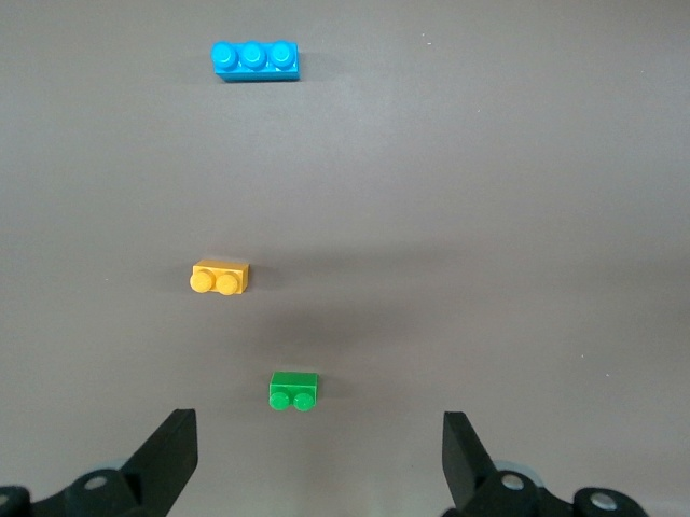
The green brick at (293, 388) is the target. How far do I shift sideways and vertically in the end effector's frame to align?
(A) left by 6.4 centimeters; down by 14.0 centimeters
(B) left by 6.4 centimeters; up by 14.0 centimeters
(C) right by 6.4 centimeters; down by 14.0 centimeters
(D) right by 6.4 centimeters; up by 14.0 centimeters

(A)

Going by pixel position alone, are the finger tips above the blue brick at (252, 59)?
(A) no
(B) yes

(A)

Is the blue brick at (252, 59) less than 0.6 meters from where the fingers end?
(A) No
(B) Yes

(B)

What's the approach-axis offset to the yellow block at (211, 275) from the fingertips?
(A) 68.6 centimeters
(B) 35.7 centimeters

(B)

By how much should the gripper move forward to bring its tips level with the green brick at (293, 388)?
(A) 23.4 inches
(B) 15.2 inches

(B)

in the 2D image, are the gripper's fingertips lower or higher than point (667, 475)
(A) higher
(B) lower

(A)

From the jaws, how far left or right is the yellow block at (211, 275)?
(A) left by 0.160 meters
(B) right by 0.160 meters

(A)

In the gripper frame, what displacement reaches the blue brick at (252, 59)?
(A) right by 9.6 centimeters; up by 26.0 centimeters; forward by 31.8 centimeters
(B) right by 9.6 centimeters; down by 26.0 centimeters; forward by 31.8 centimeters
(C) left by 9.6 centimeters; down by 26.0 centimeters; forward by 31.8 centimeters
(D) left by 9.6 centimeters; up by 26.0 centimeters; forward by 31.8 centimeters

(D)

